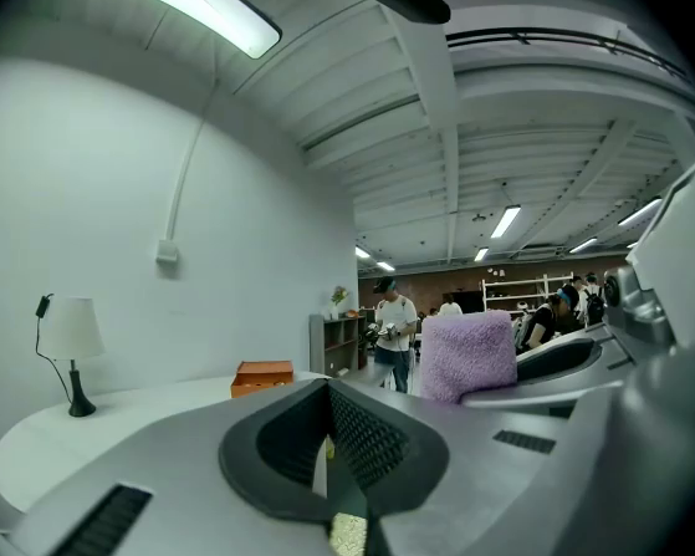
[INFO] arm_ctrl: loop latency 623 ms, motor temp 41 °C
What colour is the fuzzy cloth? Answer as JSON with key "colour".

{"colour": "purple"}

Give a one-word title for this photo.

Workspace

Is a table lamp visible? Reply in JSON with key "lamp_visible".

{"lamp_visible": true}

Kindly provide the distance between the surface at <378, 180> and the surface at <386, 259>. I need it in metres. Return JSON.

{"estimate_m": 3.19}

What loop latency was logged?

The logged loop latency was 623 ms.

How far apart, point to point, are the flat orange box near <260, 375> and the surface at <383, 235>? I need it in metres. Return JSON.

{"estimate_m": 3.72}

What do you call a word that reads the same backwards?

A palindrome

